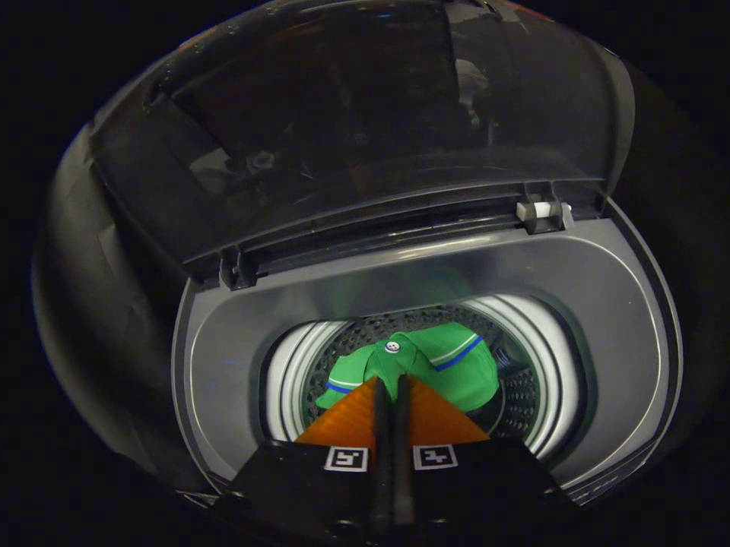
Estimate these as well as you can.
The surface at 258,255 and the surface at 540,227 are 19.9 cm apart.
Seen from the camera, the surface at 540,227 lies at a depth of 12.1 cm.
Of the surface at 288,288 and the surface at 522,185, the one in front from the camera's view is the surface at 522,185.
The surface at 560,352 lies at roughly 13.5 cm from the camera.
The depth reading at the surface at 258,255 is 17.7 cm.
